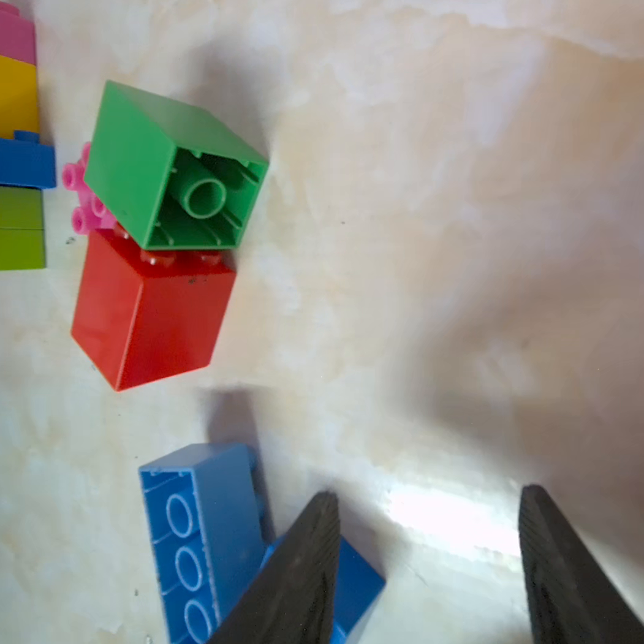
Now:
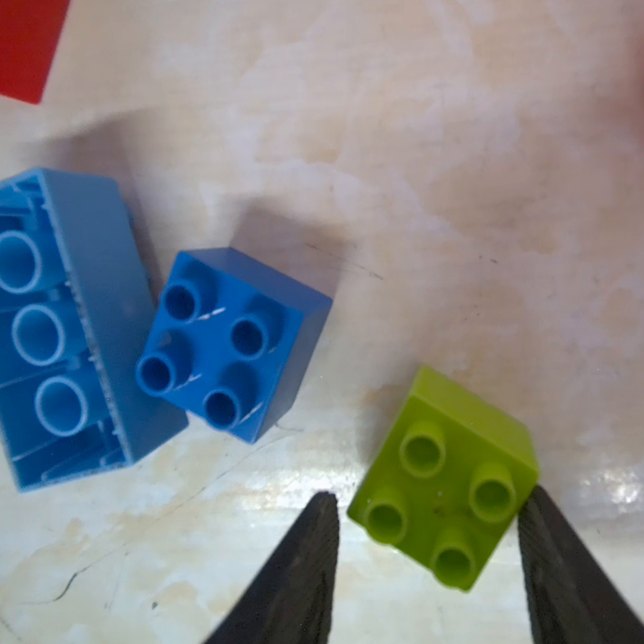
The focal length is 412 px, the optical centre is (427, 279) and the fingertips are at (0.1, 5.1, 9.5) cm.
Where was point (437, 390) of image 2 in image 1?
out of view
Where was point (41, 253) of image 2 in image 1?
[191, 514]
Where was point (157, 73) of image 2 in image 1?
[276, 364]
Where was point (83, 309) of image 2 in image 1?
[209, 563]
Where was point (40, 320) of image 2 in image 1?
[188, 559]
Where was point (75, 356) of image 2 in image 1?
[206, 590]
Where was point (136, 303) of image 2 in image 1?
[249, 549]
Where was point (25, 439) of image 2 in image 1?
[177, 632]
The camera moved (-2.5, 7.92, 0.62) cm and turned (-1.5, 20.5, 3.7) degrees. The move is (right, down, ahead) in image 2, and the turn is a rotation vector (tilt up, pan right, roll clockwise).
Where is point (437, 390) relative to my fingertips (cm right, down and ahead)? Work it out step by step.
In image 1: out of view, so can't triangulate
Depth by eye ≈ 9.7 cm
Right of the camera ≈ 0.2 cm
Down from the camera ≈ 2.4 cm
From the fingertips = (right, down, depth) - fingertips = (0.2, 2.4, 9.7) - (0.1, 5.1, 9.5) = (0.1, -2.7, 0.2) cm
If I closed now, would that point be between the fingertips? no
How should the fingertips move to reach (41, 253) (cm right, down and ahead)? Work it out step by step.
In image 1: (191, 514)
Lens distortion: small
Without the rotation = (191, 514) rotated by (1.5, -20.5, -3.7) degrees = (-37, 602)
Shift in y = 602 - 253 = 349 px
Pixels from centre = 602 - 279 = 323 px
Depth = (focal length * move down - pixels from centre * move ahead) / shift = (412 * 7.92 - 323 * 0.62) / 349 = (3263.04 - 200.26) / 349 = 3062.78 / 349 = 8.8 cm
Right of the camera = (x - centre x) * depth / focal length = (41 - 427) * 8.8 / 412 = -8.2 cm
Down from the camera = (y - centre y) * depth / focal length = (253 - 279) * 8.8 / 412 = -0.6 cm
From the fingertips = (right, down, depth) - fingertips = (-8.2, -0.6, 8.8) - (0.1, 5.1, 9.5) = (-8.3, -5.7, -0.7) cm
If I closed now, would that point be between the fingertips? no
